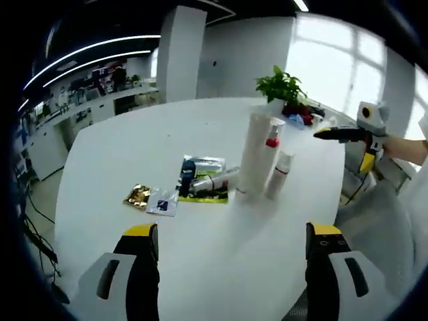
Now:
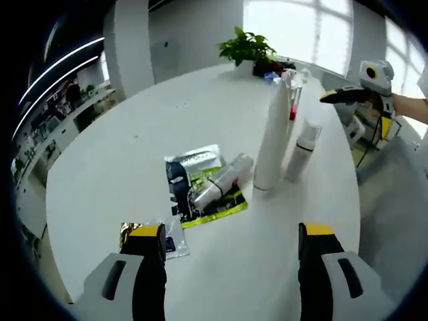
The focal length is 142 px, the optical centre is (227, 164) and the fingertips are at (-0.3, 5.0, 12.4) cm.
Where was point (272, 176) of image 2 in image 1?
[248, 182]
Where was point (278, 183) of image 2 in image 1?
[259, 196]
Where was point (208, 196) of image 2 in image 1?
[203, 186]
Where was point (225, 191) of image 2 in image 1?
[216, 187]
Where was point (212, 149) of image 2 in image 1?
[220, 160]
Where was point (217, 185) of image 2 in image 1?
[212, 181]
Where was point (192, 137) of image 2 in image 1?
[210, 148]
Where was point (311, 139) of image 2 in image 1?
[286, 164]
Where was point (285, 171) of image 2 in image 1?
[266, 188]
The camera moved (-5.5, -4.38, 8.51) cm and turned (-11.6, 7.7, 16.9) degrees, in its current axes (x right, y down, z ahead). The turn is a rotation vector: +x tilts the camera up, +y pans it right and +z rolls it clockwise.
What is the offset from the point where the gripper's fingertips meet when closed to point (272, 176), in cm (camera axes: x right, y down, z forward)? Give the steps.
Same point in image 1: (248, 182)
Lens distortion: small
Without the rotation = (248, 182) rotated by (11.6, -7.7, -16.9) degrees = (229, 149)
Disparity in x = 229 - 272 = -43 px
Pixels from centre = 229 - 227 = 2 px
Depth = (focal length * move right - pixels from centre * move ahead) / disparity = (142 * (-5.5) - 2 * 8.51) / (-43) = (-781 - 17.02) / (-43) = -798.02 / (-43) = 18.6 cm
Right of the camera ~ 6.1 cm
Down from the camera ~ 1.6 cm
From the fingertips = (right, down, depth) - fingertips = (6.1, 1.6, 18.6) - (-0.3, 5.0, 12.4) = (6.4, -3.4, 6.2) cm
If I closed now, would that point be between the fingertips? no
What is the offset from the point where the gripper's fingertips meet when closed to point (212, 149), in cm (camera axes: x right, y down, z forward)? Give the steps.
Same point in image 1: (220, 160)
Lens distortion: small
Without the rotation = (220, 160) rotated by (11.6, -7.7, -16.9) degrees = (195, 136)
Disparity in x = 195 - 212 = -17 px
Pixels from centre = 195 - 227 = -32 px
Depth = (focal length * move right - pixels from centre * move ahead) / disparity = (142 * (-5.5) - (-32) * 8.51) / (-17) = (-781 - (-272.32)) / (-17) = -508.68 / (-17) = 29.9 cm
Right of the camera ~ -3.1 cm
Down from the camera ~ -3.3 cm
From the fingertips = (right, down, depth) - fingertips = (-3.1, -3.3, 29.9) - (-0.3, 5.0, 12.4) = (-2.8, -8.3, 17.5) cm
If I closed now, would that point be between the fingertips? no
